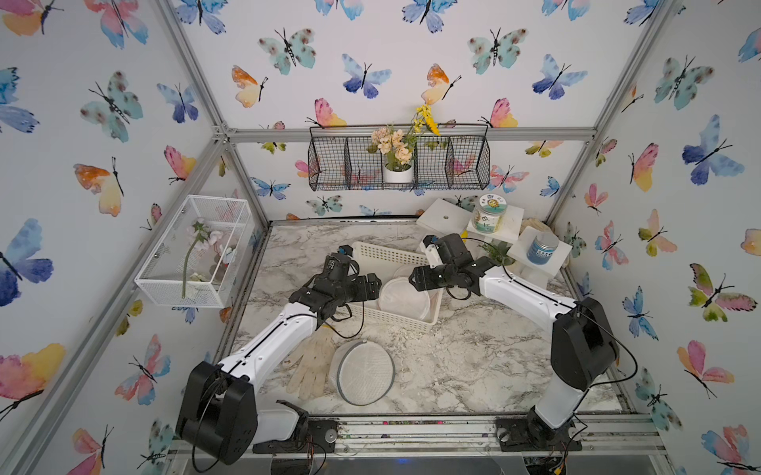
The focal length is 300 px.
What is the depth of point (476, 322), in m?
0.96
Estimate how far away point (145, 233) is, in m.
0.68
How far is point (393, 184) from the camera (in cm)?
92.8
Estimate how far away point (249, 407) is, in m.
0.42
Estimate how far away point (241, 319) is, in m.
0.97
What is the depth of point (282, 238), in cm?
118.4
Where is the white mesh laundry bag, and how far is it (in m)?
(366, 373), 0.808 m
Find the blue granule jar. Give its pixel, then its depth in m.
(540, 249), 0.859 m
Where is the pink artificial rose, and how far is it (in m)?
(200, 235), 0.758 m
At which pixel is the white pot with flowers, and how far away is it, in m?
(398, 146), 0.824 m
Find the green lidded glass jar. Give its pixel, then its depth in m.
(488, 216), 0.841 m
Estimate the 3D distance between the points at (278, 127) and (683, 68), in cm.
107.0
